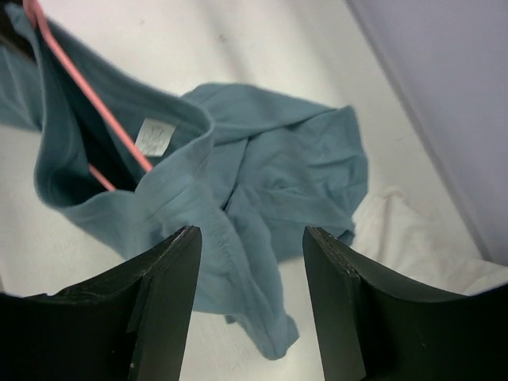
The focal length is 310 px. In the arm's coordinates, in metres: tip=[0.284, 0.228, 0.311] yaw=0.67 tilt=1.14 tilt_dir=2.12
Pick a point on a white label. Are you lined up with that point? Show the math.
White label: at (155, 132)
Spot straight below the gripper: (202, 262)
Error right in the picture ≈ -0.055 m
Error up in the picture ≈ 0.085 m
Picture right, in the arm's axes = (cos(yaw), sin(yaw)) = (cos(0.67), sin(0.67)) = (0.784, 0.621)
Picture up, in the arm's axes = (-sin(yaw), cos(yaw)) = (-0.621, 0.784)
Move = error right × picture right + error up × picture up = -0.055 × (0.784, 0.621) + 0.085 × (-0.621, 0.784) = (-0.096, 0.032) m
Target = tip + move = (0.284, 0.228) + (-0.096, 0.032) = (0.188, 0.260) m
Length of the move = √((-0.096)² + 0.032²) = 0.101 m
Lined up (within 0.02 m)? 0.101 ≥ 0.02, so no
